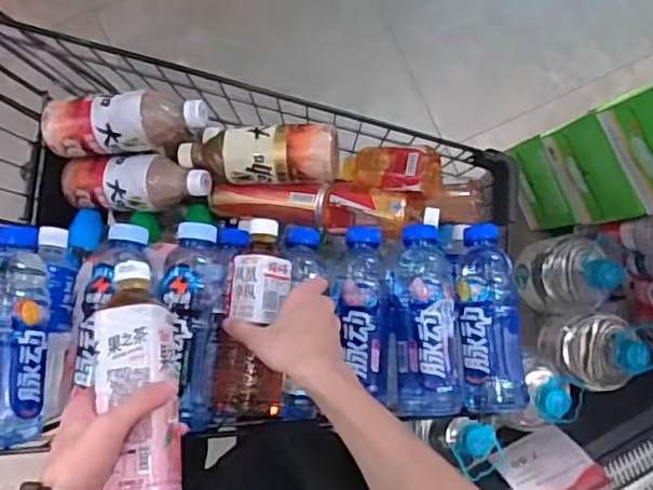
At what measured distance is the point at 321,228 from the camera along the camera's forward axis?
0.776 metres

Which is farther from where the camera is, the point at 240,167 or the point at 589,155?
the point at 589,155

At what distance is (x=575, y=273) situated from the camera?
137.9cm

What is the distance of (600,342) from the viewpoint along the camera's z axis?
1.374 meters

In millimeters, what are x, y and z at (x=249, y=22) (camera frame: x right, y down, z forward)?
(-186, -542, 1531)

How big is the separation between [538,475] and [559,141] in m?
0.680

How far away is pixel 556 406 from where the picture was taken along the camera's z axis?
1216mm

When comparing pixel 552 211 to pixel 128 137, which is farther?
pixel 552 211

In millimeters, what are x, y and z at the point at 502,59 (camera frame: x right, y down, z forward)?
(471, -495, 1686)

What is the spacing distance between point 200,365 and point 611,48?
5.113ft

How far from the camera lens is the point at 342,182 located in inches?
31.67

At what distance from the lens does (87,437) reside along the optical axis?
46.6cm

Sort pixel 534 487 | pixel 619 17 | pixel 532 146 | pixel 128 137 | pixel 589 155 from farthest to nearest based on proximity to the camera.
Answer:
pixel 619 17, pixel 532 146, pixel 589 155, pixel 534 487, pixel 128 137

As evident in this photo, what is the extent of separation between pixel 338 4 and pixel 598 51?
719 mm

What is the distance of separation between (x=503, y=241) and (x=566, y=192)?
0.702 m

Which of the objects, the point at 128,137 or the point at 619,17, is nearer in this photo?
the point at 128,137

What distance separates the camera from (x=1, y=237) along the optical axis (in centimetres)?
62.3

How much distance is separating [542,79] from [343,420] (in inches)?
57.45

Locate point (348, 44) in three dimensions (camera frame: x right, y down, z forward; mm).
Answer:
(54, -505, 1590)

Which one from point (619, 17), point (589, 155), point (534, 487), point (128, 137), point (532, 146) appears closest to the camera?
point (128, 137)

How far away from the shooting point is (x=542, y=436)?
4.170 feet

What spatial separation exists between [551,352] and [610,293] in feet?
0.680

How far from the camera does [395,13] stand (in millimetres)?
1595
